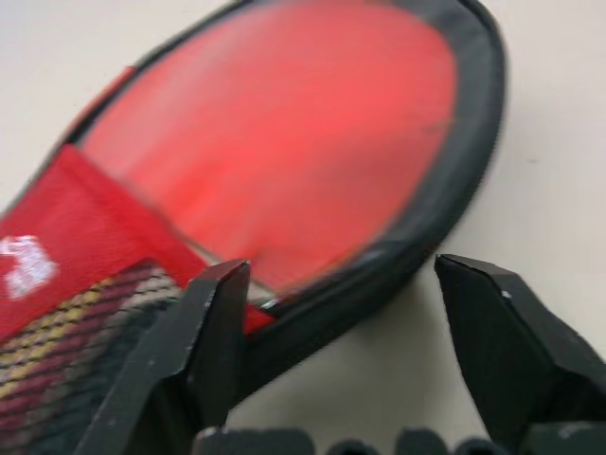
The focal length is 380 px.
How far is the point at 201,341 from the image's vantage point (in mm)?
65

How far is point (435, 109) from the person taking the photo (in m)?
0.116

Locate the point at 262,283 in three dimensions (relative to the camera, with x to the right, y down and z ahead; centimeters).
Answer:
(-1.0, 1.5, 10.2)

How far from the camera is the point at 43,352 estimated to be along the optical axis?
0.116 m

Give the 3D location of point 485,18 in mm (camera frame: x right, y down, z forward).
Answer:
(71, -79, 139)

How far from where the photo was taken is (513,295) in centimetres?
7.2

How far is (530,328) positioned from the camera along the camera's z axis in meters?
0.066

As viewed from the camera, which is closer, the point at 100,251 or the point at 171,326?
the point at 171,326

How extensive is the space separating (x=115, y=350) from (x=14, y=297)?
0.049 m

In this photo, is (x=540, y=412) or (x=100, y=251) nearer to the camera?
(x=540, y=412)

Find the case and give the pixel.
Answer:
(312, 190)

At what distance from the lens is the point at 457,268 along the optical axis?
0.089 m

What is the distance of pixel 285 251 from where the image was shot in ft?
0.343

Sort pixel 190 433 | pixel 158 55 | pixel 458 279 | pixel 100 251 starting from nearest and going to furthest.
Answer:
pixel 190 433 → pixel 458 279 → pixel 100 251 → pixel 158 55

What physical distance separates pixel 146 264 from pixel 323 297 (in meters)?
0.055

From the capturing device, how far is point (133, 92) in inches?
7.20

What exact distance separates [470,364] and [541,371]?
2.3 cm
